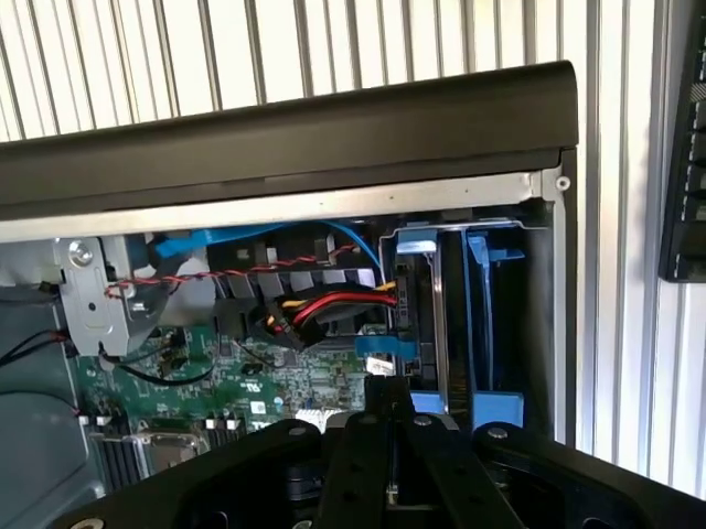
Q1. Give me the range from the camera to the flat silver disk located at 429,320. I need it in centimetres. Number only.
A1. 19

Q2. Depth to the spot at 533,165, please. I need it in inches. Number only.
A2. 6

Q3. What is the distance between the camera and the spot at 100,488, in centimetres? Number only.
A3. 44

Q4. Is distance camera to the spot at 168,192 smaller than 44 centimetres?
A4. yes

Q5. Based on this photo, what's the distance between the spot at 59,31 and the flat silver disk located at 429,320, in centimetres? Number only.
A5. 41

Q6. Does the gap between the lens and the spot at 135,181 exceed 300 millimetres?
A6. no

